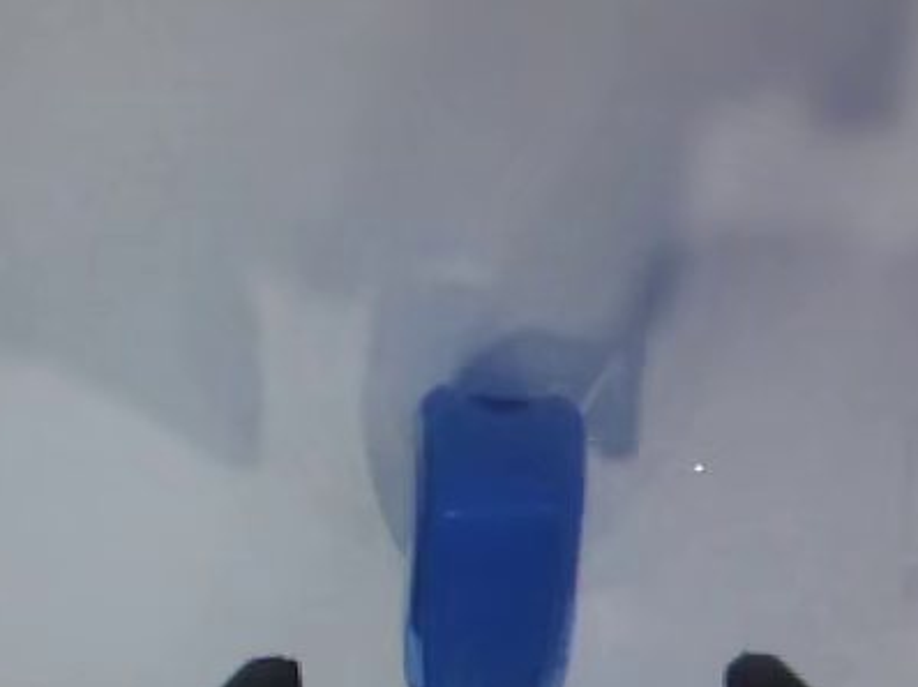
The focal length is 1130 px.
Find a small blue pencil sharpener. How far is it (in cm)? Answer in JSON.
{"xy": [499, 512], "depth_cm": 12.5}
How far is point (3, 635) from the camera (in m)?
0.16
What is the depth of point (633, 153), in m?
0.14
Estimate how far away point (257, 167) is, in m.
0.14
